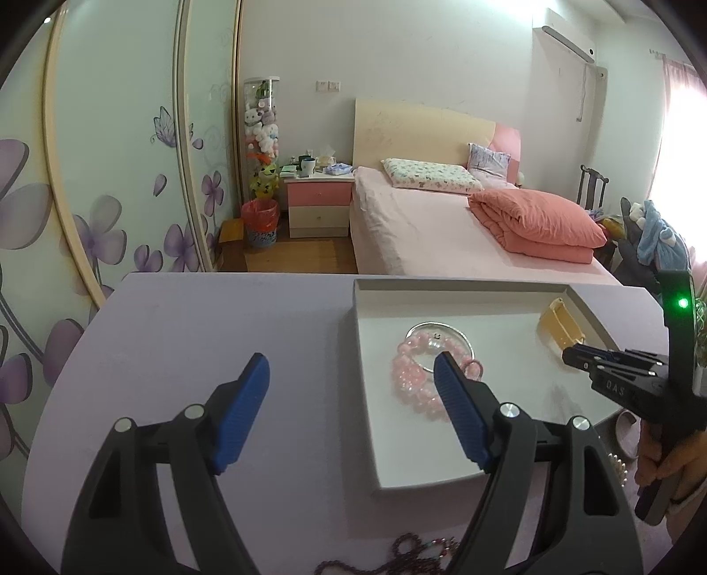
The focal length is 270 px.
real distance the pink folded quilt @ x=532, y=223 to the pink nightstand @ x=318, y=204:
1334 millimetres
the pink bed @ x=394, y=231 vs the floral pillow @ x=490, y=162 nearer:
The pink bed
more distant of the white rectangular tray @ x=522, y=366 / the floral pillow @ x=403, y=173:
The floral pillow
